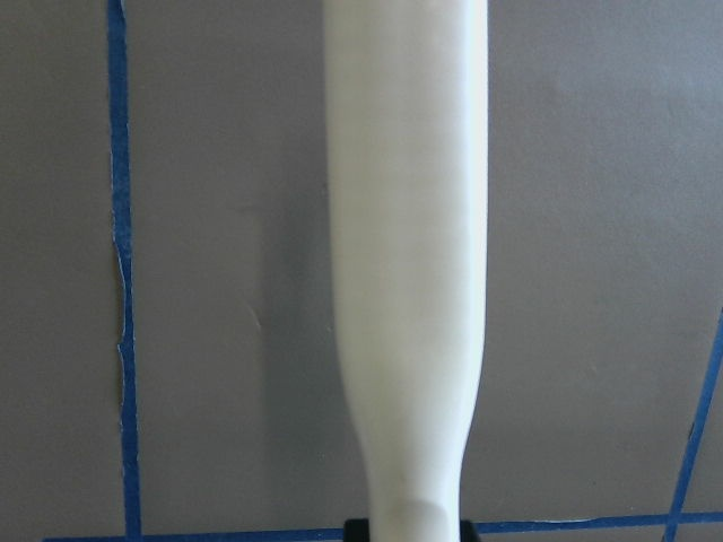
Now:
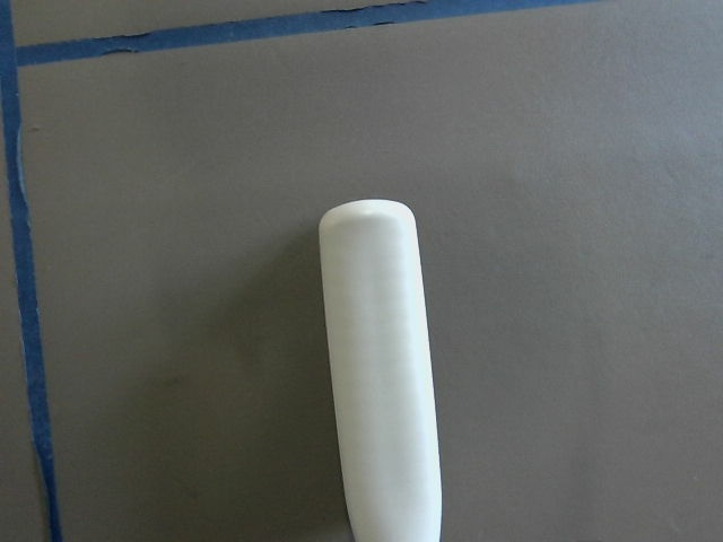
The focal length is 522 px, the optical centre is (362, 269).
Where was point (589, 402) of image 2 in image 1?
[562, 275]
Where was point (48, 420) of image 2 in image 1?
[129, 225]
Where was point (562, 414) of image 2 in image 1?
[541, 281]
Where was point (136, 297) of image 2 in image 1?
[221, 130]
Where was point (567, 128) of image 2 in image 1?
[606, 54]
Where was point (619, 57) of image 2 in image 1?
[662, 1]
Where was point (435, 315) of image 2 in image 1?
hidden
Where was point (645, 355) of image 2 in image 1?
[611, 247]
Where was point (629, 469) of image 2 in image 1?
[577, 326]
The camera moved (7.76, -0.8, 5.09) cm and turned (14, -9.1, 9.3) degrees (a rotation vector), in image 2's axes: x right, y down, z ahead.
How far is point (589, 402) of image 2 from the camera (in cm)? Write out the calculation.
Same point in image 1: (562, 275)
Lens distortion: small
With the camera's turn undone = (562, 275) rotated by (-14, 9.1, -9.3) degrees = (680, 367)
Parallax in x = 680 - 589 = 91 px
Pixels from centre = 680 - 362 = 318 px
Depth = (focal length × move right - pixels from centre × move ahead) / parallax = (522 × 7.76 - 318 × 5.09) / 91 = (4050.72 - 1618.62) / 91 = 2432.1 / 91 = 26.7 cm
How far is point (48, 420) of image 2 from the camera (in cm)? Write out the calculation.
Same point in image 1: (129, 225)
Lens distortion: small
With the camera's turn undone = (129, 225) rotated by (-14, 9.1, -9.3) degrees = (226, 382)
Parallax in x = 226 - 48 = 178 px
Pixels from centre = 226 - 362 = -136 px
Depth = (focal length × move right - pixels from centre × move ahead) / parallax = (522 × 7.76 - (-136) × 5.09) / 178 = (4050.72 - (-692.24)) / 178 = 4742.96 / 178 = 26.6 cm
